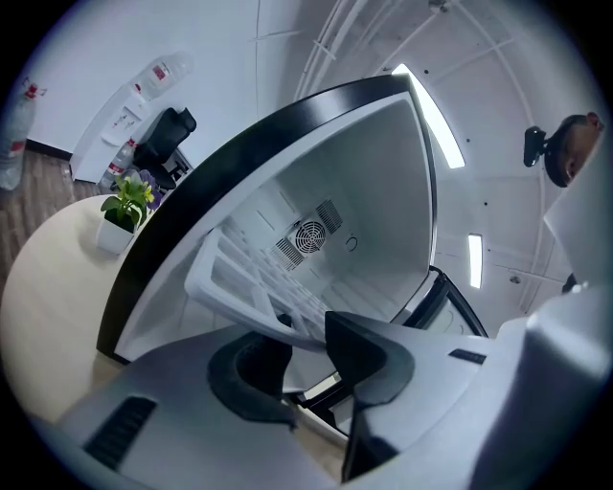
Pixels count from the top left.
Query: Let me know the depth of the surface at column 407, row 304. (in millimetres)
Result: approx. 292 mm
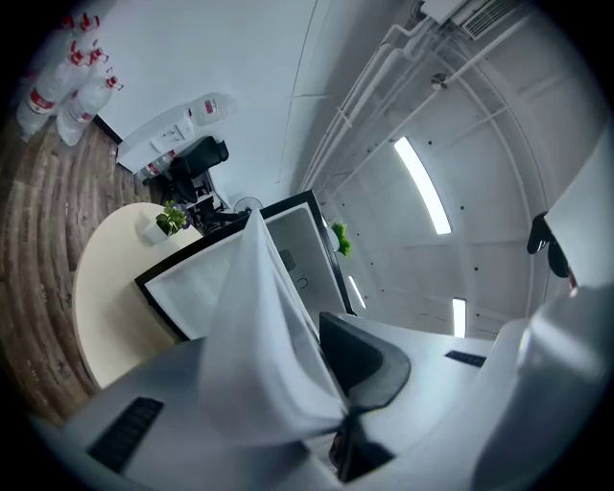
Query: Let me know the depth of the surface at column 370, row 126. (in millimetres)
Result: approx. 1761 mm
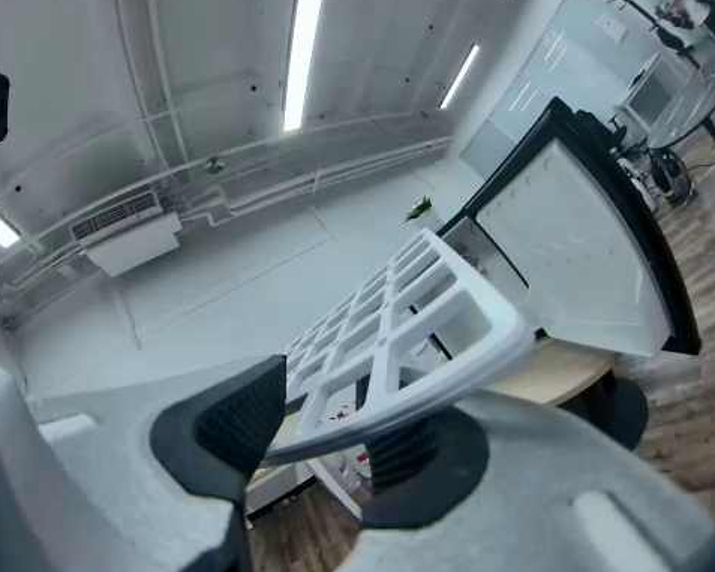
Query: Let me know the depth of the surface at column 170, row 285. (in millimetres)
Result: approx. 2123 mm
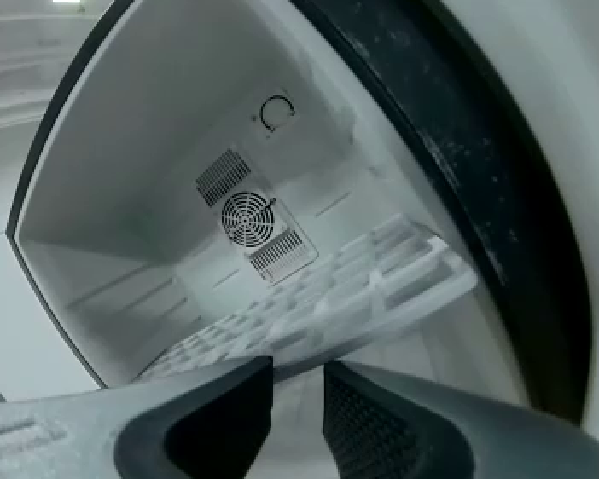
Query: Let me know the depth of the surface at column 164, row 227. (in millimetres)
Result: approx. 409 mm
